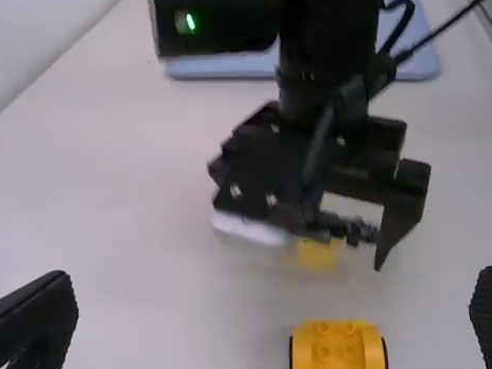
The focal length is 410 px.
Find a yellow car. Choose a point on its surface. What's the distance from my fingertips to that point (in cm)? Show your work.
Where the fingertips would meet: pixel (275, 291), depth ≈ 9.5 cm
Yellow car: pixel (339, 356), depth ≈ 25.2 cm
Ahead = object depth - fingertip depth = 25.2 - 9.5 = 15.7 cm
Right of the fingertips ≈ 4.0 cm
Down from the fingertips ≈ 9.8 cm
Distance = √(ahead² + right² + down²) = √(15.7² + 4.0² + 9.8²) = 18.9 cm
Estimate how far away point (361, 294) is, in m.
0.31
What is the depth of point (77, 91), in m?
0.57
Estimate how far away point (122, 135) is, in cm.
48.5
